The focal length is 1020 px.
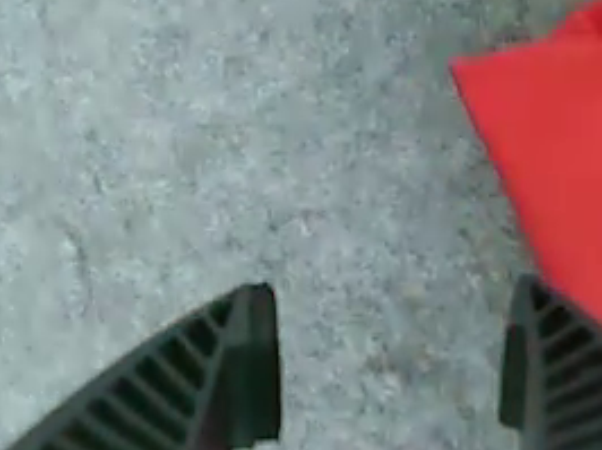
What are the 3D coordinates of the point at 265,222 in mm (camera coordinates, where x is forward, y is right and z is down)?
(340, -12, -1)

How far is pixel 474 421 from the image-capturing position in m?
0.32

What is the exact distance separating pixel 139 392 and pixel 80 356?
0.24 metres

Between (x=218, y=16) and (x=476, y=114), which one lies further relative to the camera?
(x=218, y=16)

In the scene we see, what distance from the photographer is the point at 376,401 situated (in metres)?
0.32

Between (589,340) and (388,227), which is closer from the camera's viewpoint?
(589,340)

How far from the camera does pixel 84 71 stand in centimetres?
36.3

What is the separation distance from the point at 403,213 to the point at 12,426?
147mm

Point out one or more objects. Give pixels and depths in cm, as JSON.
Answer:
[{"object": "grey table", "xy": [80, 48], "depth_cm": 36.5}]

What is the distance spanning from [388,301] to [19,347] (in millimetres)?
126

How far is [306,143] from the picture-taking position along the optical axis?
0.34 m

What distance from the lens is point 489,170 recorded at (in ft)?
1.07

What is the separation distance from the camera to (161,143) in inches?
13.88

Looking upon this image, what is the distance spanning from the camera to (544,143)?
29.6 centimetres

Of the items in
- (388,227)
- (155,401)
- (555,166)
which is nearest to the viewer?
(155,401)

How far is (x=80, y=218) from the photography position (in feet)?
1.16

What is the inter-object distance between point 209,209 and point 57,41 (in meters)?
0.09

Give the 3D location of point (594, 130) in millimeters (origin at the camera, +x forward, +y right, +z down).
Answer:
(290, 85, -27)
